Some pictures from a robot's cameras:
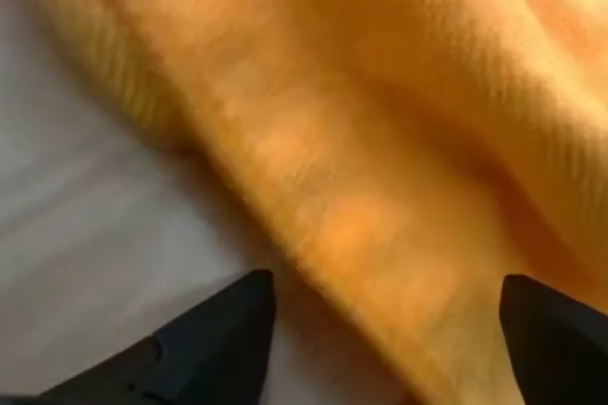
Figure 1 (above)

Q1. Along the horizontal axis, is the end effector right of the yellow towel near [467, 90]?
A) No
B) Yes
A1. A

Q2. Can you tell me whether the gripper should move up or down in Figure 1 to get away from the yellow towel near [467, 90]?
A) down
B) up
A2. A

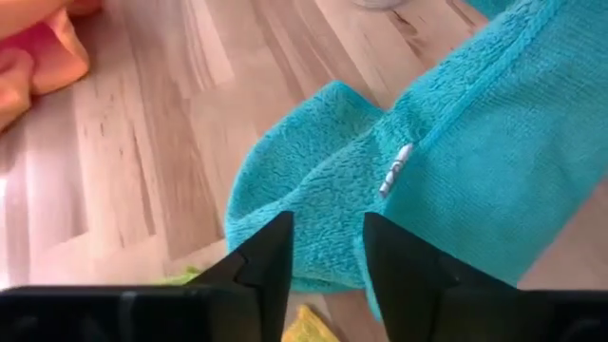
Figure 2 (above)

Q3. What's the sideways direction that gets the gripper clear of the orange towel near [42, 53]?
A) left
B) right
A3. B

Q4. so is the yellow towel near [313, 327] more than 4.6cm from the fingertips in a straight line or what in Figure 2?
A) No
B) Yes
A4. B

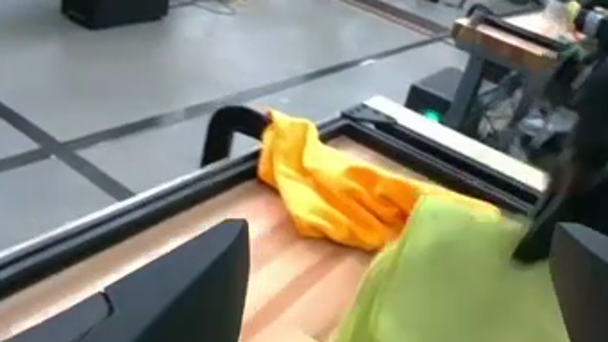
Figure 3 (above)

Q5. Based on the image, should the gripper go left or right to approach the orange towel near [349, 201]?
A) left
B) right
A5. A

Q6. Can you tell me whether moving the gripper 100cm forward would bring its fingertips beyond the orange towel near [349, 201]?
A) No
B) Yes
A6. B

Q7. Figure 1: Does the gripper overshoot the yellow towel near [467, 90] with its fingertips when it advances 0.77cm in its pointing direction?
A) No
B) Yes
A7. A

